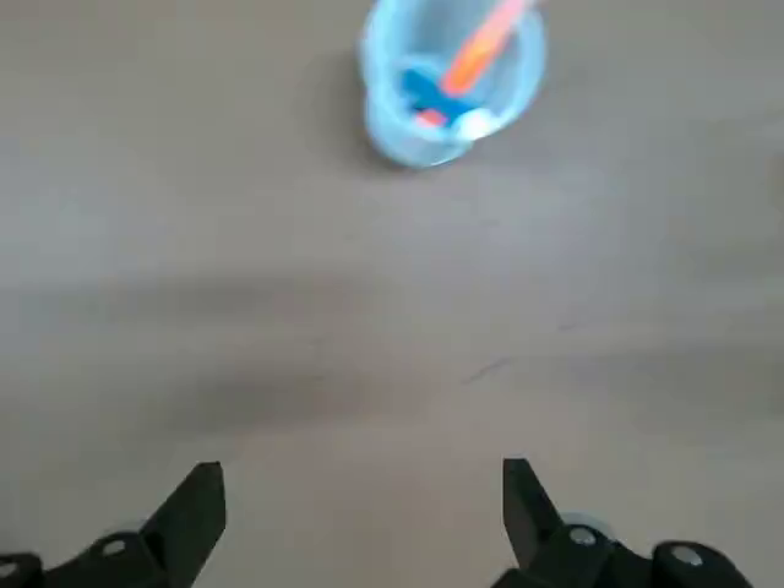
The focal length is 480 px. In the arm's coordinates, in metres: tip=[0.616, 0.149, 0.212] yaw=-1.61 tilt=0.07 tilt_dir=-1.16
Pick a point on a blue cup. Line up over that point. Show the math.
Blue cup: pixel (409, 33)
Spot straight below the gripper: (366, 345)
Error right in the picture ≈ 0.029 m
Error up in the picture ≈ 0.198 m
Picture right, in the arm's axes = (cos(yaw), sin(yaw)) = (cos(-1.61), sin(-1.61)) = (-0.039, -0.999)
Picture up, in the arm's axes = (-sin(yaw), cos(yaw)) = (0.999, -0.039)
Move = error right × picture right + error up × picture up = 0.029 × (-0.039, -0.999) + 0.198 × (0.999, -0.039) = (0.197, -0.037) m
Goal = tip + move = (0.616, 0.149) + (0.197, -0.037) = (0.813, 0.112) m
Distance to move = √(0.197² + (-0.037)²) = 0.200 m
Already lined up (within 0.02 m)? 0.200 ≥ 0.02, so no
